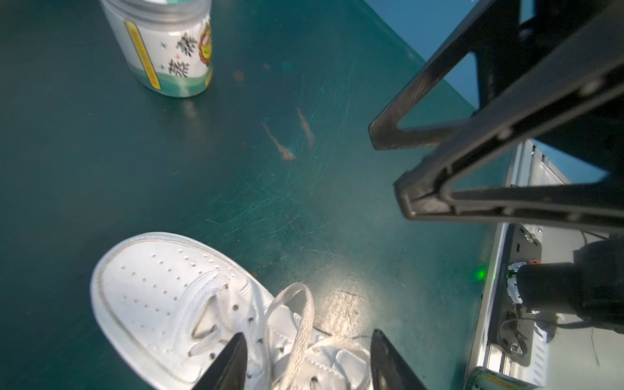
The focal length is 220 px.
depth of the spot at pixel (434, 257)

About 299mm.

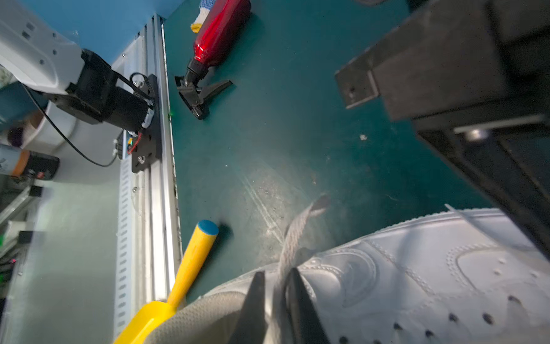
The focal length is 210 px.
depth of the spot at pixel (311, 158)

About 224mm.

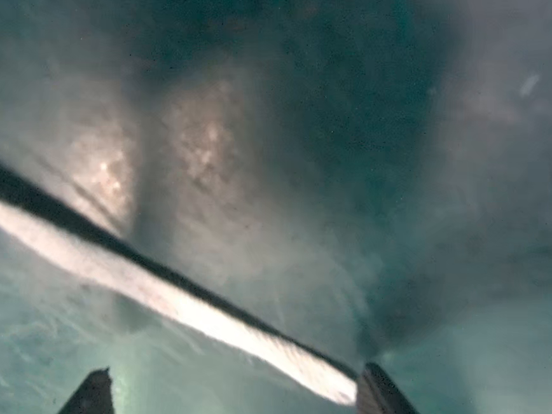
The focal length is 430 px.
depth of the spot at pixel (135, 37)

About 56mm.

